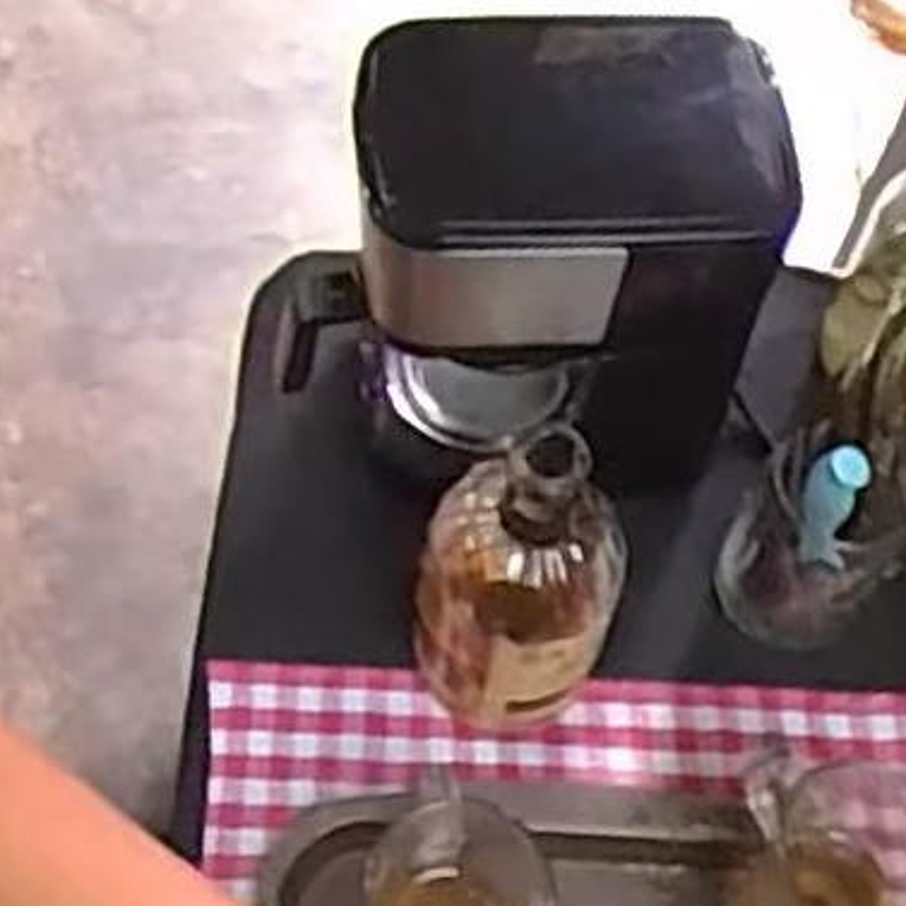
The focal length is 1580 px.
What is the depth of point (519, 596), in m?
0.706
